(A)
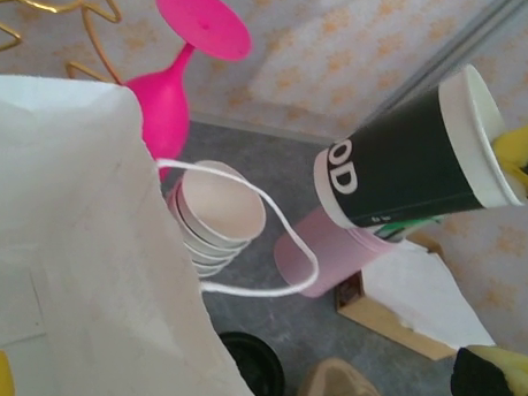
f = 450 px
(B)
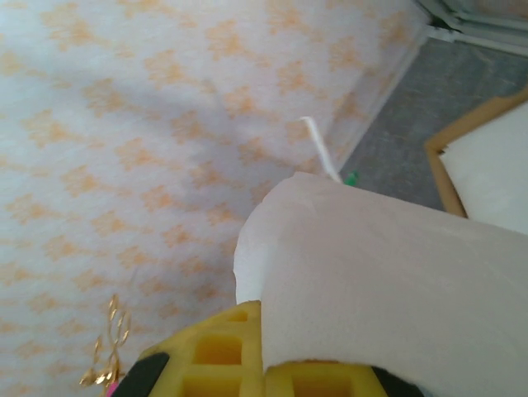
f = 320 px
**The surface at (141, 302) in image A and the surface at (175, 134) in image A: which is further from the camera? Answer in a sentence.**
The surface at (175, 134) in image A is the more distant one.

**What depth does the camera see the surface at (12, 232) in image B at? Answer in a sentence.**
It's roughly 51.6 centimeters from the lens.

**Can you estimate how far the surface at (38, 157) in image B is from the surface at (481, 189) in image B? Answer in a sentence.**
That's roughly 59.2 centimeters.

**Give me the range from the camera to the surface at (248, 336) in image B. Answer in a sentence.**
I'd estimate 7.0 centimeters.

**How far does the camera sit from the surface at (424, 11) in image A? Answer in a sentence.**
It's roughly 77.7 centimeters from the lens.

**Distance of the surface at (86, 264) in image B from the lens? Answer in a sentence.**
It's 59.7 centimeters away.

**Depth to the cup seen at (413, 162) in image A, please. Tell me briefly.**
Roughly 27.4 centimeters.

